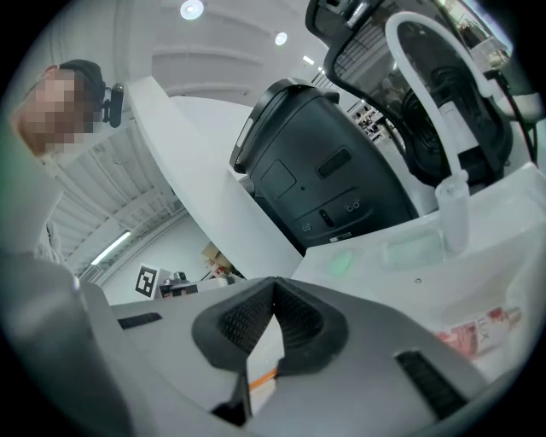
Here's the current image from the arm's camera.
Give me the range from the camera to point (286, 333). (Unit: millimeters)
87 millimeters.
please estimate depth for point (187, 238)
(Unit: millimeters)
3292 millimeters.
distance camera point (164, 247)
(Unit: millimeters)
2912 millimeters.
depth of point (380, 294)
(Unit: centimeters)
21.8 centimeters.
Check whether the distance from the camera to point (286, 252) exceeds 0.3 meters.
Yep.
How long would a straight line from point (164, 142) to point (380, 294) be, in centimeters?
96.8 centimeters.
